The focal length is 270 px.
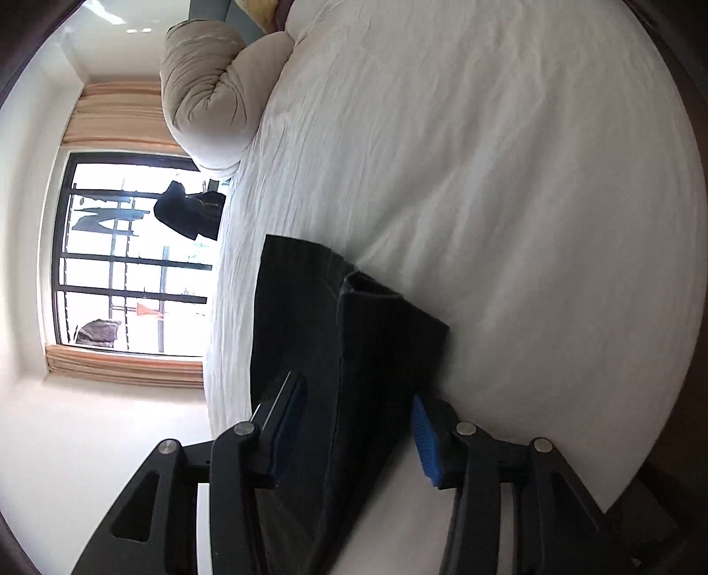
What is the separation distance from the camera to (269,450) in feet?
0.219

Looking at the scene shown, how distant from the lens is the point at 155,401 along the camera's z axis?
6.878ft

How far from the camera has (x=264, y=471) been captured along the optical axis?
59 mm

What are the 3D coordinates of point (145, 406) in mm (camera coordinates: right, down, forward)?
(-1960, 955, 1944)

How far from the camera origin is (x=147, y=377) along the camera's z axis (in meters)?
2.264

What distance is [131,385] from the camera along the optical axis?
213.9cm

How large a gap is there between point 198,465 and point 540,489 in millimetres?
89

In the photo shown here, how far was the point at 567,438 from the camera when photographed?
0.181 feet

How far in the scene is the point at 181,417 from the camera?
80.52 inches

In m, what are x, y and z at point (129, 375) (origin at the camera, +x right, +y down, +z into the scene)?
(-2.352, 0.733, 2.140)

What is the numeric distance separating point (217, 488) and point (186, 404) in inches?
114.30

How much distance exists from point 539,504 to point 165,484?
9.1cm

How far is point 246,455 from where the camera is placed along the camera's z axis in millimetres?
64

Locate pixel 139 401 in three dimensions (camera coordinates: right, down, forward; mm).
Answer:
(-2070, 927, 1971)

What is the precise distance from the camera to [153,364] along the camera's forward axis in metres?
2.312
